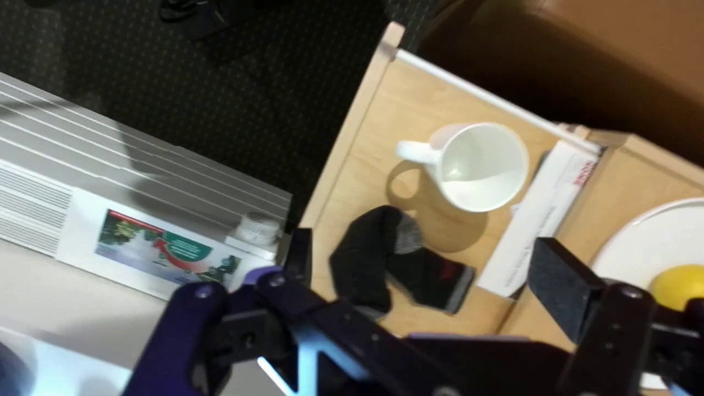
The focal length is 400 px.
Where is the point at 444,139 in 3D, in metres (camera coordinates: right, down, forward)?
(0.097, -0.064, 0.428)

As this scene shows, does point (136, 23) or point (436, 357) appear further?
point (136, 23)

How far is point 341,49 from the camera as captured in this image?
3.739 feet

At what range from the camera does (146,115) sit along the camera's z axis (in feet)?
3.820

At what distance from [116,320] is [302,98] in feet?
2.623

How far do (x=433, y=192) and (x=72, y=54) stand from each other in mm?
1133

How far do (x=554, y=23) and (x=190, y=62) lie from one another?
98.0cm

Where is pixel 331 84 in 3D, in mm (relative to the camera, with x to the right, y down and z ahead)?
(-59, -332, 1164)

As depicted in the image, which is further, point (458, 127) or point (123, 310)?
point (123, 310)

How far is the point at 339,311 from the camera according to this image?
0.095 m

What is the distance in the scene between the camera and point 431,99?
478 mm

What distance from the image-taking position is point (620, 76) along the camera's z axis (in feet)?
1.670

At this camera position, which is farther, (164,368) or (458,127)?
(458,127)

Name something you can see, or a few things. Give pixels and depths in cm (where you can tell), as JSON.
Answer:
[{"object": "open drawer", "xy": [379, 110], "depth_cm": 48.2}, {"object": "black sock", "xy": [363, 259], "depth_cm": 49.4}, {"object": "bowl", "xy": [10, 372]}, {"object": "flat white box", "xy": [538, 220], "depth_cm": 50.8}]

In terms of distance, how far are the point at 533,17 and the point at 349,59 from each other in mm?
735

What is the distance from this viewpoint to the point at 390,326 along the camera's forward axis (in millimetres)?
537

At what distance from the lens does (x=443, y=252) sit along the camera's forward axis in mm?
522

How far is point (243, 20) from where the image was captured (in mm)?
1093
